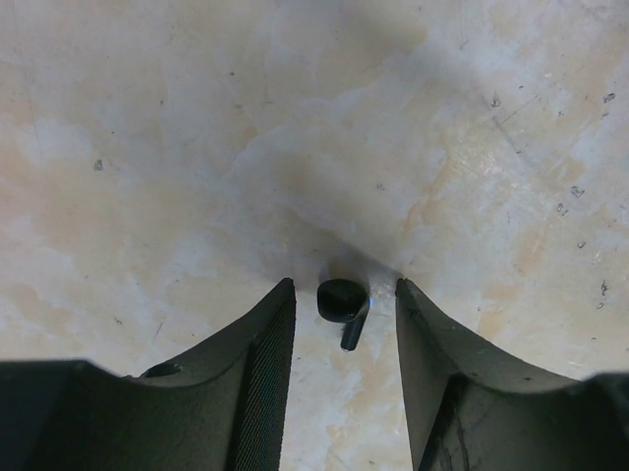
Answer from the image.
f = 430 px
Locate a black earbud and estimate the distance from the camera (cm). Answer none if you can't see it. [343, 304], 14.7 centimetres
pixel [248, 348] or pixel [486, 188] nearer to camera Pixel [248, 348]
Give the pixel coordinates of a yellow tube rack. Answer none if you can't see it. none
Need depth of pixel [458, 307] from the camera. About 15.0 centimetres
